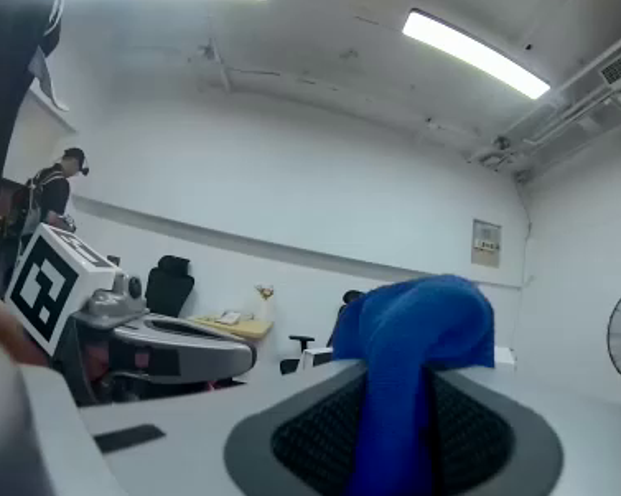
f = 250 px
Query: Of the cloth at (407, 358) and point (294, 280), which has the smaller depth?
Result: the cloth at (407, 358)
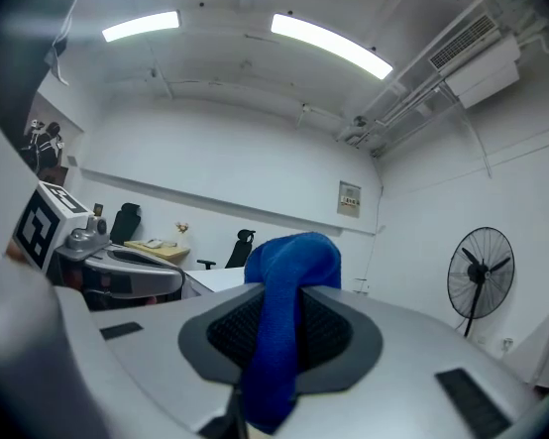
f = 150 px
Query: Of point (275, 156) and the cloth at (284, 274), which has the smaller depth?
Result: the cloth at (284, 274)
